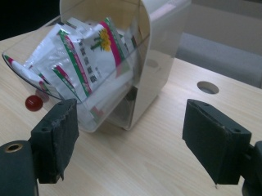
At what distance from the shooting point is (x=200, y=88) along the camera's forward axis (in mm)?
430

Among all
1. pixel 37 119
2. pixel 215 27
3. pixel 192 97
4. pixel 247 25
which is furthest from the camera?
pixel 215 27

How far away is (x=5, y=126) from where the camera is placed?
0.891 ft

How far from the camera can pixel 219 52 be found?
81.94 inches

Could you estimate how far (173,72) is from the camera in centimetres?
46.4

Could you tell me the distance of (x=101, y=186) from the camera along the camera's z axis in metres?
0.228

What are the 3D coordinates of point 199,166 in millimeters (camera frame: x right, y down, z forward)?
(100, 101, 272)

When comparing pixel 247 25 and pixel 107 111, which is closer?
pixel 107 111

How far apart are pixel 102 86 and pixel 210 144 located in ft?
0.383

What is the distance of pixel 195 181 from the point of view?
0.253 metres

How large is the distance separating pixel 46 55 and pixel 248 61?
227.3 cm

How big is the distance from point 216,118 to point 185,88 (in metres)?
0.345

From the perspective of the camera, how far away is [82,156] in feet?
0.836

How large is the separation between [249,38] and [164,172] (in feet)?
4.863

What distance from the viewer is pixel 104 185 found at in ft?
0.752

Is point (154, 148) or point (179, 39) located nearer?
point (154, 148)

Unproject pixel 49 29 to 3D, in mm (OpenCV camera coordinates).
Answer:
(-103, -86, 214)

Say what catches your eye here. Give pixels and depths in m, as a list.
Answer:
- small red knob [33,103]: 0.167 m
